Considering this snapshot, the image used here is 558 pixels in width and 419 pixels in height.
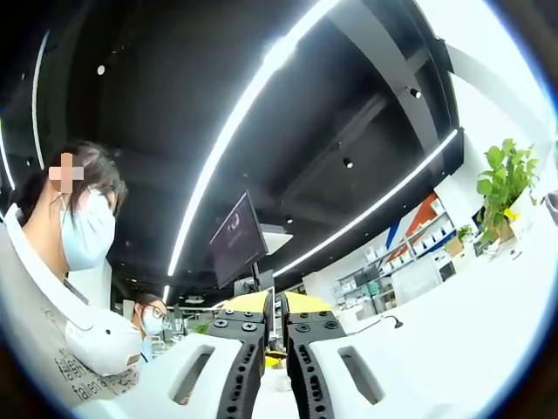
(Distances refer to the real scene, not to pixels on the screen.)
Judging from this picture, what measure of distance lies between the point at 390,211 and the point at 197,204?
462.4 centimetres

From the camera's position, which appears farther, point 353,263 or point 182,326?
point 353,263

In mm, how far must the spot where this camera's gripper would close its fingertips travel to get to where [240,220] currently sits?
884

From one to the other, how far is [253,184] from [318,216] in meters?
1.74

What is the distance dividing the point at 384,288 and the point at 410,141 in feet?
13.10

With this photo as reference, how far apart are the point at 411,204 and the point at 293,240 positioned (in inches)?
142.62

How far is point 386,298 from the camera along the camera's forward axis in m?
4.05

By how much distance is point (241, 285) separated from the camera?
2116 millimetres

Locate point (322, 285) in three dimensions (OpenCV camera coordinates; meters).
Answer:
(1.516, 2.531, 5.718)

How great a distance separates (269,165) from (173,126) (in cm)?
159.8

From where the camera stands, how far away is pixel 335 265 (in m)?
5.79

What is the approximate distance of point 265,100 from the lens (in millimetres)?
2053

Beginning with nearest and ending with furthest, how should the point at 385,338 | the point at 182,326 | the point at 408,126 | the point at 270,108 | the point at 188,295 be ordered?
the point at 385,338 → the point at 270,108 → the point at 408,126 → the point at 182,326 → the point at 188,295

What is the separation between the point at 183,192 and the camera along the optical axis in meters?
2.88

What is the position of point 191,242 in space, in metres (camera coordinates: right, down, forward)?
(-2.002, 0.754, 3.927)

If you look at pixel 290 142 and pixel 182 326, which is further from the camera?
pixel 182 326

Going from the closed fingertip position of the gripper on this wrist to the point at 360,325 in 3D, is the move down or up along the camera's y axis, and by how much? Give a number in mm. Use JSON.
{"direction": "down", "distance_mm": 666}

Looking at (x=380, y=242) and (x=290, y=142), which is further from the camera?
(x=380, y=242)

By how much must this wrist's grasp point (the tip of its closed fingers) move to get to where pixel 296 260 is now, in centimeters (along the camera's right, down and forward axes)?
(52.2, 137.9, 493.6)

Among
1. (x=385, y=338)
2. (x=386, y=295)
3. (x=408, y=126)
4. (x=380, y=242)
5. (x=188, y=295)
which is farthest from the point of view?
(x=188, y=295)

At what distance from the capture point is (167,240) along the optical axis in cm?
369.7

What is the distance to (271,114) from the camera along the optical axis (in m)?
2.22

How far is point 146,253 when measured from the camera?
3.93m

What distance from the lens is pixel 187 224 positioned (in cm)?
275.4

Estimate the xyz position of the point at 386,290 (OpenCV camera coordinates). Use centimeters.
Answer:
(315.9, 231.8, 426.2)

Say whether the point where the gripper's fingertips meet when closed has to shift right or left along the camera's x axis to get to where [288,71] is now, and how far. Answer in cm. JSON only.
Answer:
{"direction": "right", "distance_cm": 12.2}

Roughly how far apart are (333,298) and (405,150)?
4758 mm
